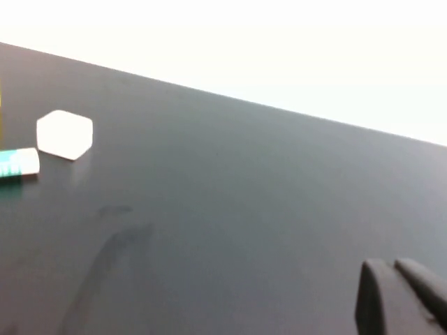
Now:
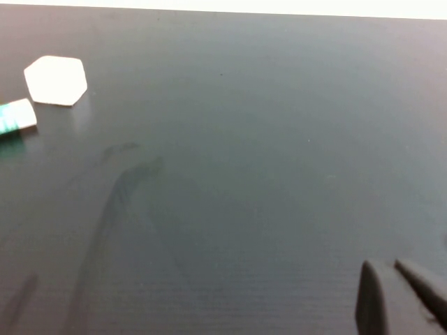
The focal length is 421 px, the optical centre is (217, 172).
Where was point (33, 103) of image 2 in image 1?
[39, 152]
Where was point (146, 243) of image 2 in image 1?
[125, 309]
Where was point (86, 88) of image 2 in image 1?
[90, 146]
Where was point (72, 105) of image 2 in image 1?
[75, 159]
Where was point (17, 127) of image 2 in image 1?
[19, 173]
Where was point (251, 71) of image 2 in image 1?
[245, 155]
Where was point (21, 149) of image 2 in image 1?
[19, 194]
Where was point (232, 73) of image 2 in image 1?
[227, 154]
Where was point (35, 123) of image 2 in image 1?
[37, 171]
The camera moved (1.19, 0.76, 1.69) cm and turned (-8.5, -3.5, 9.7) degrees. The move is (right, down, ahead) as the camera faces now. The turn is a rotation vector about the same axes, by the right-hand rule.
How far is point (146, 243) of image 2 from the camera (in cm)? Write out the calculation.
In image 1: (125, 309)
Lens distortion: small
Without the rotation = (125, 309) rotated by (8.5, 3.5, -9.7) degrees = (173, 253)
Parallax in x = 173 - 146 = 27 px
Pixels from centre = 173 - 217 = -44 px
Depth = (focal length * move right - pixels from centre * move ahead) / parallax = (421 * 1.19 - (-44) * 1.69) / 27 = (500.99 - (-74.36)) / 27 = 575.35 / 27 = 21.3 cm
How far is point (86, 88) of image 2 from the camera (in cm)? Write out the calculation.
In image 1: (90, 146)
Lens distortion: small
Without the rotation = (90, 146) rotated by (8.5, 3.5, -9.7) degrees = (108, 103)
Parallax in x = 108 - 86 = 22 px
Pixels from centre = 108 - 217 = -109 px
Depth = (focal length * move right - pixels from centre * move ahead) / parallax = (421 * 1.19 - (-109) * 1.69) / 22 = (500.99 - (-184.21)) / 22 = 685.2 / 22 = 31.1 cm
